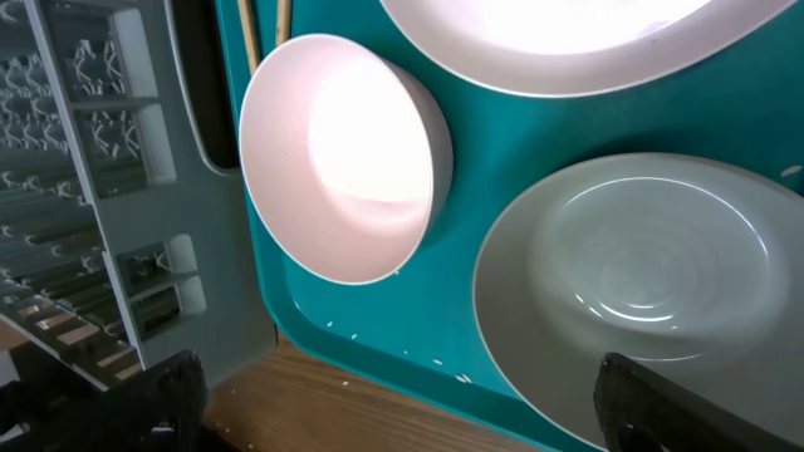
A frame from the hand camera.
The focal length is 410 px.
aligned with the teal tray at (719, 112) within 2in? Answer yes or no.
no
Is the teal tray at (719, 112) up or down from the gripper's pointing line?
up
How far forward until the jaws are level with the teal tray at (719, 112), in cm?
8.2cm
